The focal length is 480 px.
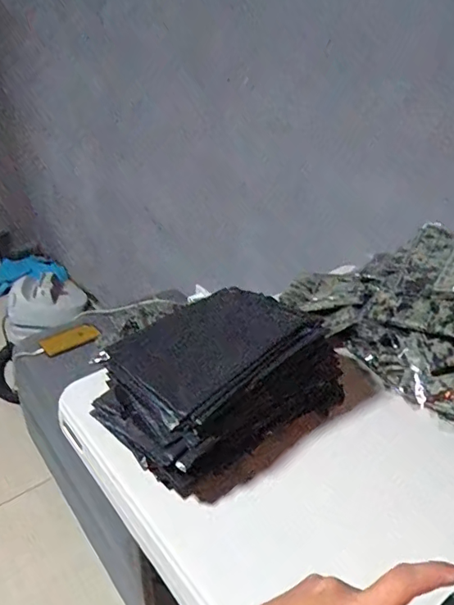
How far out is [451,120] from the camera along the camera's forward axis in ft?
2.669

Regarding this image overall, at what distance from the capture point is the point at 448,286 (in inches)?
23.24

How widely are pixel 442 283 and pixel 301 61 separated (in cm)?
41.1

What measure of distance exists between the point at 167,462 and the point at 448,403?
342 millimetres

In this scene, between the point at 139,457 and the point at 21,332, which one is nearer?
the point at 139,457

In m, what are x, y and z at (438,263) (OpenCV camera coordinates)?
(0.274, -0.050, 0.625)

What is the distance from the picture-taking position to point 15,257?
2.477 m

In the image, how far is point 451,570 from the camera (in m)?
0.335

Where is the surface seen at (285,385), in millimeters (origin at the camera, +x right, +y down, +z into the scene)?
(64, 91, 529)

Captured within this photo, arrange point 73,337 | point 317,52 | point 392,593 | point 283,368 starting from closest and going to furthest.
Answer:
1. point 392,593
2. point 283,368
3. point 317,52
4. point 73,337

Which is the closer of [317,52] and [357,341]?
[357,341]

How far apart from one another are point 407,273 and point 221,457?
34.5 cm

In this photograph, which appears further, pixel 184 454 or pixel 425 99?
pixel 425 99

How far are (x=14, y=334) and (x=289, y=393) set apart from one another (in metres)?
1.377

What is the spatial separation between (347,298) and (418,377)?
18.7 centimetres

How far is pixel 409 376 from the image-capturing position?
0.599m

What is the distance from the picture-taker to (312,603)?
0.328 metres

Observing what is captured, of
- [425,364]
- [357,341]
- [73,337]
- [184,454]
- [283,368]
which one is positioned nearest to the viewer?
[184,454]

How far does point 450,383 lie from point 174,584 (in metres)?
0.379

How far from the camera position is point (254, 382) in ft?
1.607

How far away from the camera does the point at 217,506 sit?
1.606 feet

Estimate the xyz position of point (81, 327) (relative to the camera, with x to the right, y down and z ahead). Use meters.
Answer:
(-0.394, 0.068, 1.311)

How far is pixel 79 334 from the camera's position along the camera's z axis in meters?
1.313
